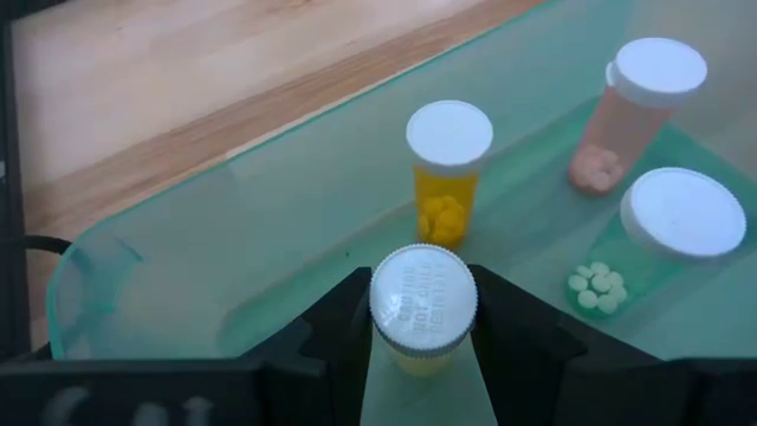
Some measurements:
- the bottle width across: 3 cm
